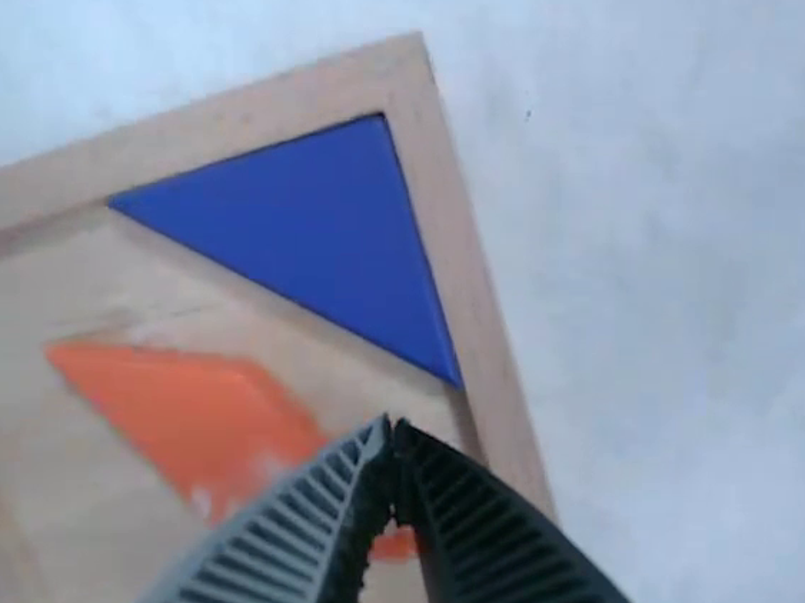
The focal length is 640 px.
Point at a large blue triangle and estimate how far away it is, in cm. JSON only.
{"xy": [309, 213], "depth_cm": 10.7}
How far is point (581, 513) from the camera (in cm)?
12.7
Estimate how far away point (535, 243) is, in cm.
11.5
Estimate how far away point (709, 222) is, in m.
0.114
